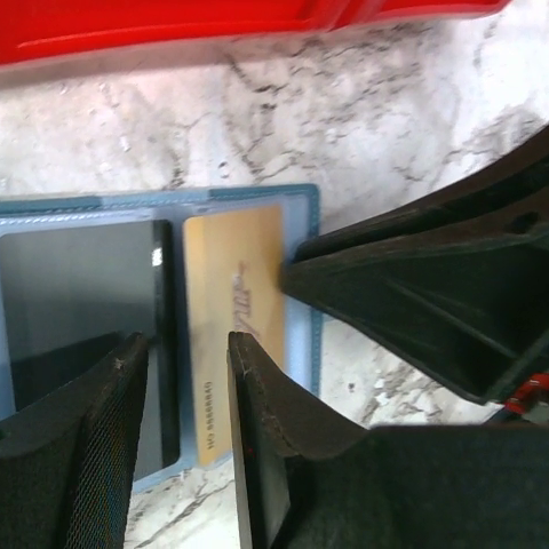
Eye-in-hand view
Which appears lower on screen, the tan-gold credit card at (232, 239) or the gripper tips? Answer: the gripper tips
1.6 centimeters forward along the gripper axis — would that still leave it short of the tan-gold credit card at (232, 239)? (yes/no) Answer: yes
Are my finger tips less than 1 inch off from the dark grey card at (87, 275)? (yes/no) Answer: no
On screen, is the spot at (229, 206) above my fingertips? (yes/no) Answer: yes
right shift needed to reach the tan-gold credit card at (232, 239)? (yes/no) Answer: yes
